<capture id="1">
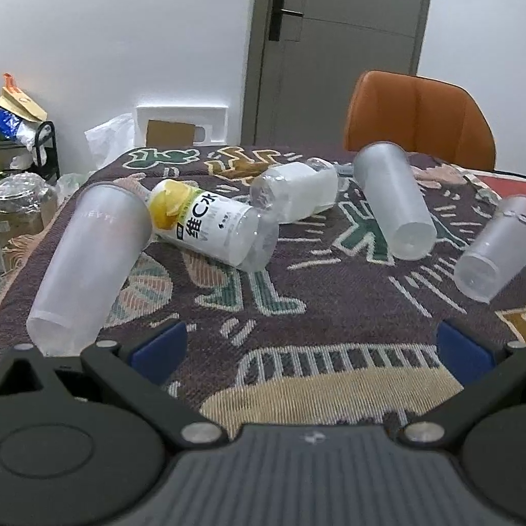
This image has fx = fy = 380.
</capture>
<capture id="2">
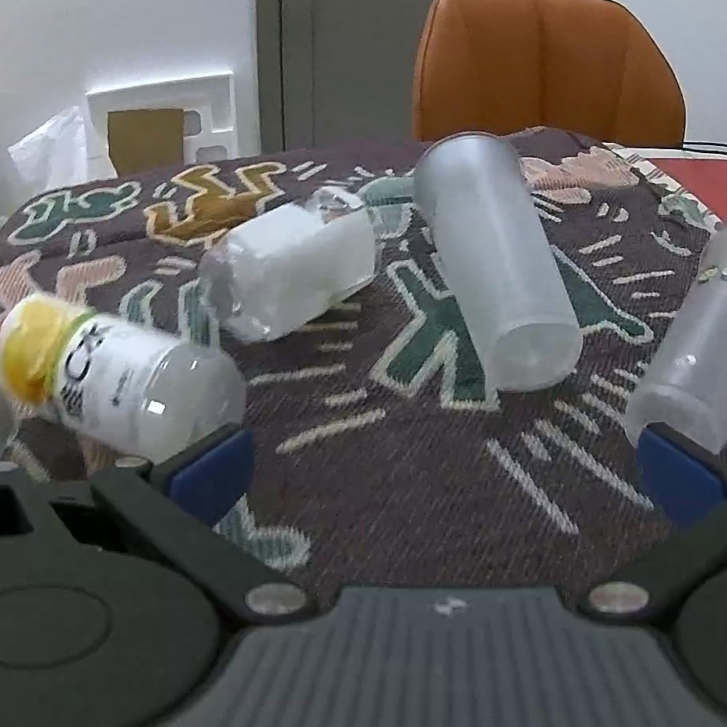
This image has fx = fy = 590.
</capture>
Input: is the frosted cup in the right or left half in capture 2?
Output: right
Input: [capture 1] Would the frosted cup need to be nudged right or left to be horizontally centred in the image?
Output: right
